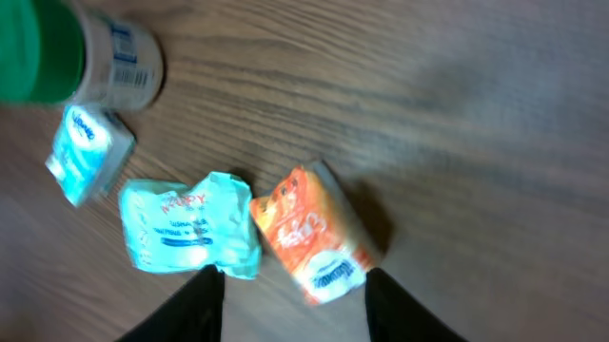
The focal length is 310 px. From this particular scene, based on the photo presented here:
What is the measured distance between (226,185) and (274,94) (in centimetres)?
6.7

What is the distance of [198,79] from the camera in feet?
0.733

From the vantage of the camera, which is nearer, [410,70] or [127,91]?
[410,70]

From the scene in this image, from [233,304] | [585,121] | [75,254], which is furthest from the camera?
[75,254]

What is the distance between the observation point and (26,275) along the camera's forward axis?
0.351m

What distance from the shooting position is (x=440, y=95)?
16.4 centimetres

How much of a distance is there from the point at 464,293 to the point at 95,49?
25.5cm

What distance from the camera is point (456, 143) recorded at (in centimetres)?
16.4

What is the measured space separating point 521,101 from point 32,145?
0.419 meters

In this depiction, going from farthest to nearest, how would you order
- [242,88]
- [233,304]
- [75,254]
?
[75,254] → [233,304] → [242,88]

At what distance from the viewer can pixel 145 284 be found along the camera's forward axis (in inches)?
10.79

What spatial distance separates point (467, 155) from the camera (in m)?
0.162

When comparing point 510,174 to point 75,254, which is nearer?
point 510,174

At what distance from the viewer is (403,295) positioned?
0.072 meters

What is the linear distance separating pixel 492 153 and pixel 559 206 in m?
0.040

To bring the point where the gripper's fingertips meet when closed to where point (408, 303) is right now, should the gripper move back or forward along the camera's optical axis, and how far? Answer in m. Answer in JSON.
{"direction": "back", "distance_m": 0.026}

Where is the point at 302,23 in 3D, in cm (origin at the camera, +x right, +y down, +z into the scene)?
(0.0, -9.0, 18.9)

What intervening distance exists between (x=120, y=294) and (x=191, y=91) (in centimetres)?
20.8

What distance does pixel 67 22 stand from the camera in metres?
0.168

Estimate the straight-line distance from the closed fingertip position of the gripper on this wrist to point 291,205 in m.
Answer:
0.078

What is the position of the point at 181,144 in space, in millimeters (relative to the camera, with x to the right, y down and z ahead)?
(-93, -19, 238)

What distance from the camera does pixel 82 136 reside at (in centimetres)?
23.6

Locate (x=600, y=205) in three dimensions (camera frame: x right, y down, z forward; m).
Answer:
(0.140, 0.017, 0.143)

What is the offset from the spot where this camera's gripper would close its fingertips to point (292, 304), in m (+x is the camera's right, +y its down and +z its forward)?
(-0.006, 0.060, 0.122)

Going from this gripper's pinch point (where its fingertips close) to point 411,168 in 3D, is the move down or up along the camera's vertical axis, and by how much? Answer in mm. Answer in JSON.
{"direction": "up", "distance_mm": 35}

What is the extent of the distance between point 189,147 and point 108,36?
87 mm
